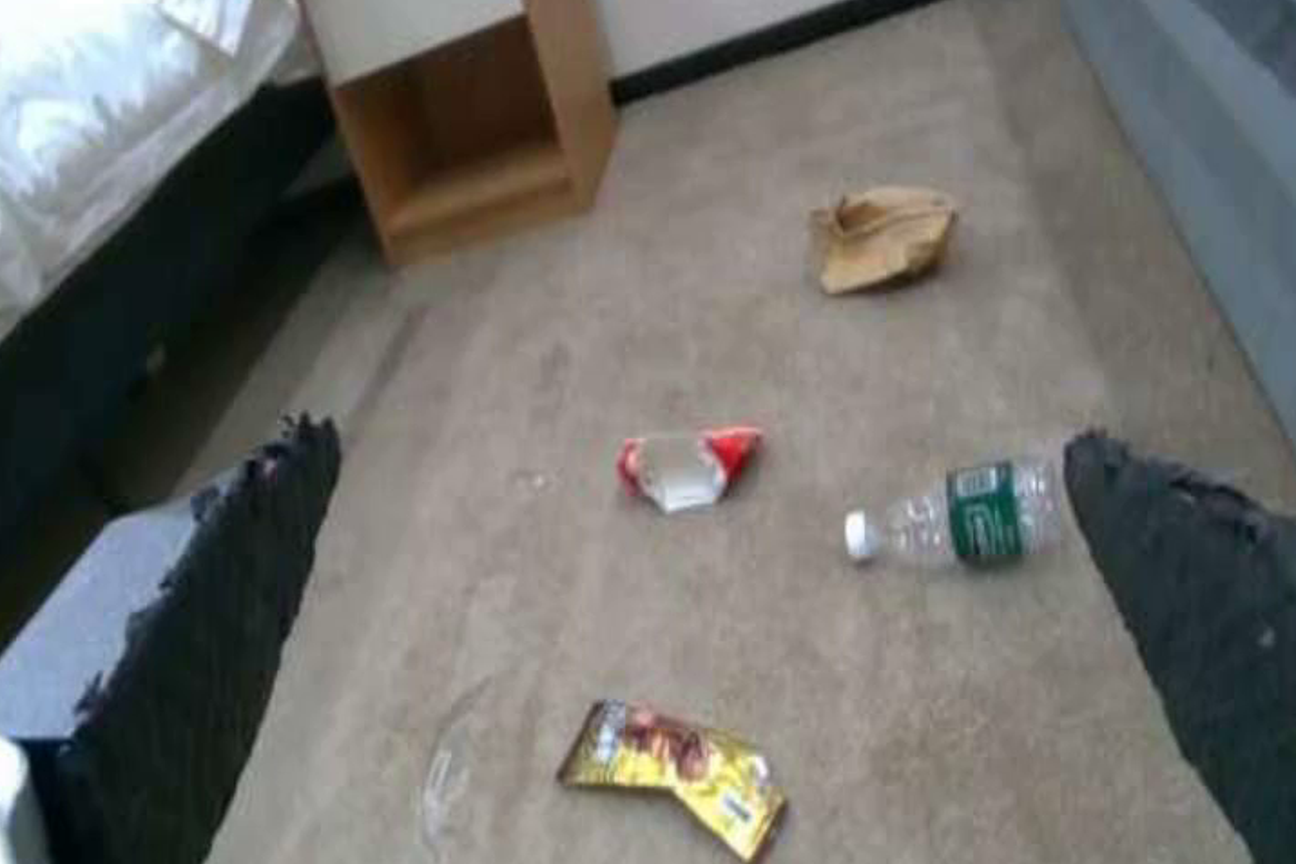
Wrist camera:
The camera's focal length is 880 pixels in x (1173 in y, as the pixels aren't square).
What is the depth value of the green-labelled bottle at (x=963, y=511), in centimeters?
It's 73.8 cm away.
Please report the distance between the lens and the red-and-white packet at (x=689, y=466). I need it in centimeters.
It's about 94.5 cm away.
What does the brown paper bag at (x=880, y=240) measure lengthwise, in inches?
7.0 in or so.
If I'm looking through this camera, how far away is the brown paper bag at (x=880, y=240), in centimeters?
Roughly 109.3 cm.
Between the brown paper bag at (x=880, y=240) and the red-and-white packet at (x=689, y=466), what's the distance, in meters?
Best guess: 0.357 m.
